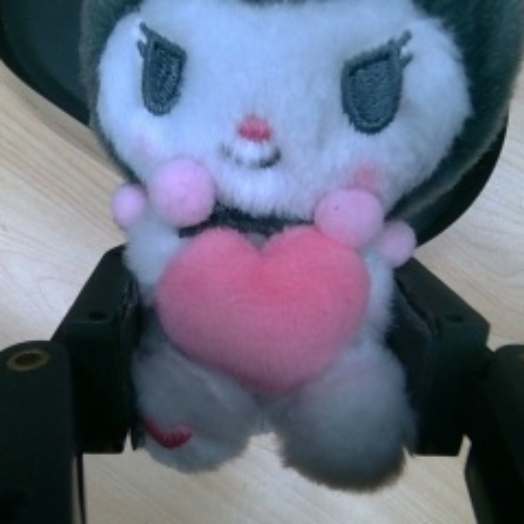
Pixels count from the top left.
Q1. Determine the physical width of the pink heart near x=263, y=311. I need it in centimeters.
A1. 3.0 cm

